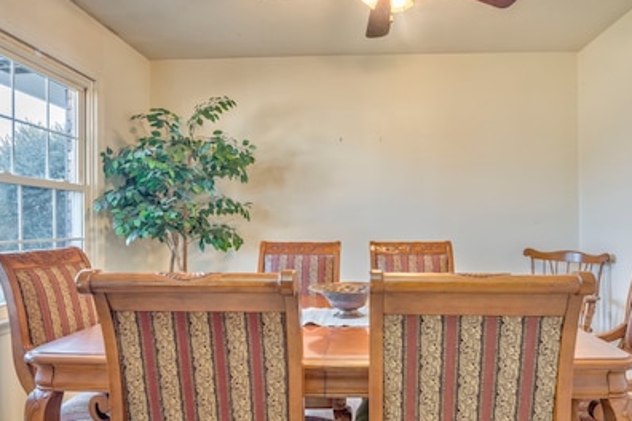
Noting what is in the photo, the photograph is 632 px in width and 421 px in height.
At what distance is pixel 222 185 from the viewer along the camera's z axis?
143 inches

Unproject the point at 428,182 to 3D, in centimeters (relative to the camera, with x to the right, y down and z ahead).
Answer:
(90, -22, 341)

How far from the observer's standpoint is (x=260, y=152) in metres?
3.60

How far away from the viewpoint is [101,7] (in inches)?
112

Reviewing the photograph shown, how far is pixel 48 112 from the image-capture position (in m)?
2.73

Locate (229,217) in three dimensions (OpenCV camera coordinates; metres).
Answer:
(-0.68, 0.07, 3.62)

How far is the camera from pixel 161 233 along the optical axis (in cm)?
299

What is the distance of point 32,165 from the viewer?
2.57 m

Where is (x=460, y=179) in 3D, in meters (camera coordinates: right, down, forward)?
(1.14, -0.24, 3.37)

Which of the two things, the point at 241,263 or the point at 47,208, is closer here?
the point at 47,208

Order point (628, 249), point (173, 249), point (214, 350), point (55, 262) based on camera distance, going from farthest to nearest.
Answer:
point (173, 249) > point (628, 249) > point (55, 262) > point (214, 350)

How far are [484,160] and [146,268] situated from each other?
9.09 ft

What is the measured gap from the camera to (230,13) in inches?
113

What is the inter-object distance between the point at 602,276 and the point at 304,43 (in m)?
2.70

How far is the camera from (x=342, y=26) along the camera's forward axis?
9.76 ft

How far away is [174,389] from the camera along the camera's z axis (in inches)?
42.3

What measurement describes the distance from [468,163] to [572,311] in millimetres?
2634

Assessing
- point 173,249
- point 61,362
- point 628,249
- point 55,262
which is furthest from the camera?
point 173,249

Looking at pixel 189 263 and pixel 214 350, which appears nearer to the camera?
pixel 214 350

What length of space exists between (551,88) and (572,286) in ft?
9.78

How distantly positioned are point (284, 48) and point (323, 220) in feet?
4.39

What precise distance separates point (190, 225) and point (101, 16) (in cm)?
143

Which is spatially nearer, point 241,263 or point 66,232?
point 66,232
